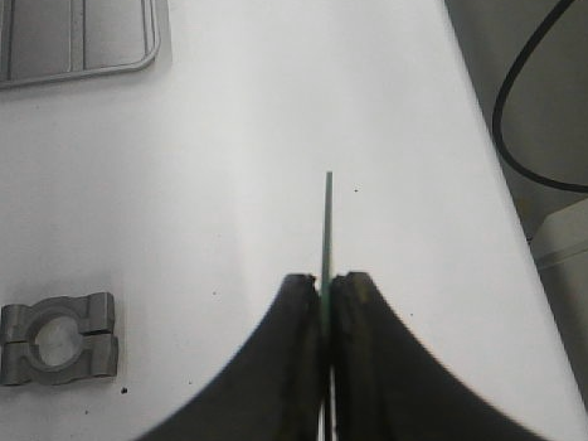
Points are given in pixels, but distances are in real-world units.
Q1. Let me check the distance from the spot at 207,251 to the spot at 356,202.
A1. From the spot at 207,251 to the spot at 356,202 it is 8.4 cm.

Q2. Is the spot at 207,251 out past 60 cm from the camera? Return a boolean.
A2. False

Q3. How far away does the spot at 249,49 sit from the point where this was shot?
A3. The camera is separated from the spot at 249,49 by 37.6 cm.

